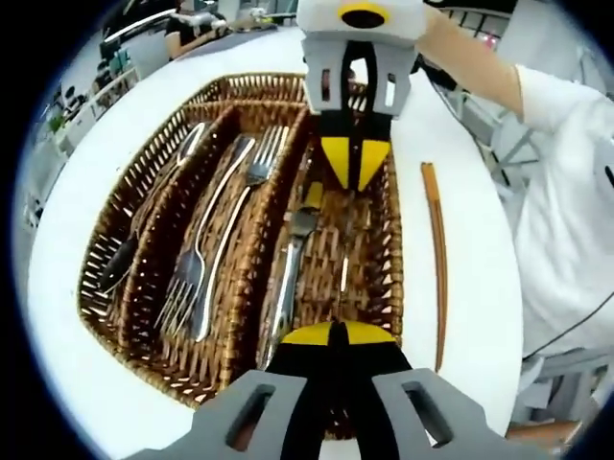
1. i need the depth for the knife at column 288, row 278
[A] 28.9 cm [B] 60.9 cm [C] 6.5 cm [D] 13.7 cm
D
2. i need the depth for the forks at column 192, row 269
[A] 7.3 cm [B] 12.9 cm
B
3. i need the depth for the spot at column 395, row 240
[A] 5.2 cm [B] 11.4 cm
B
4. i need the depth for the spot at column 163, row 264
[A] 84.7 cm [B] 43.6 cm [C] 11.6 cm [D] 22.5 cm
C
